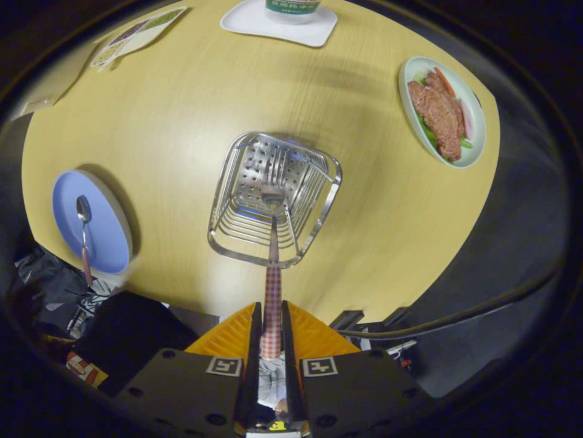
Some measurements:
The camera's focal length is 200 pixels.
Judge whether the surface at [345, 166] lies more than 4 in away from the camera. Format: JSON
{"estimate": true}
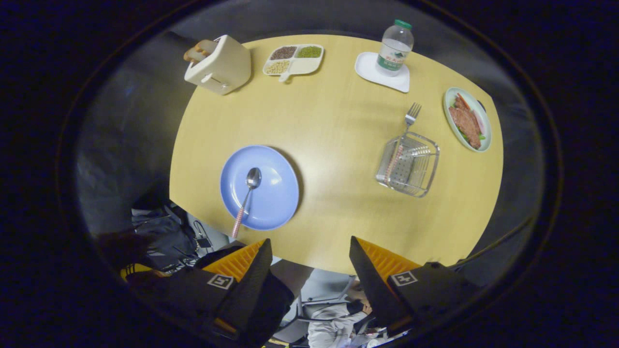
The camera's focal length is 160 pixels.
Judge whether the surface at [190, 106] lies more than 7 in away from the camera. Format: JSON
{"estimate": true}
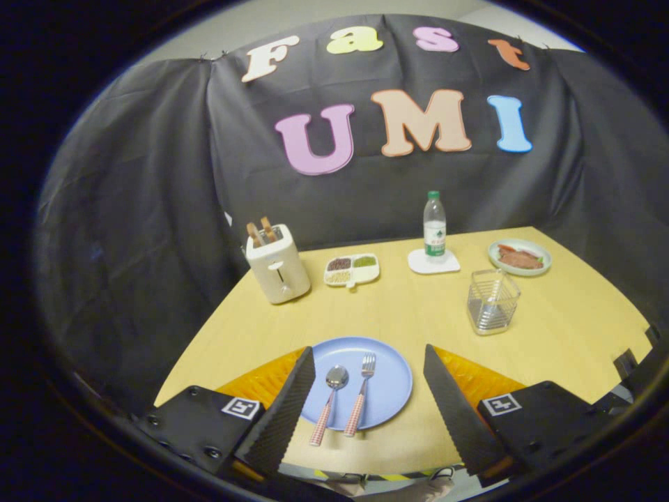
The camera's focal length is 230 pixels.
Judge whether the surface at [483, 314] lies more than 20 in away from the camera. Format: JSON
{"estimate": false}
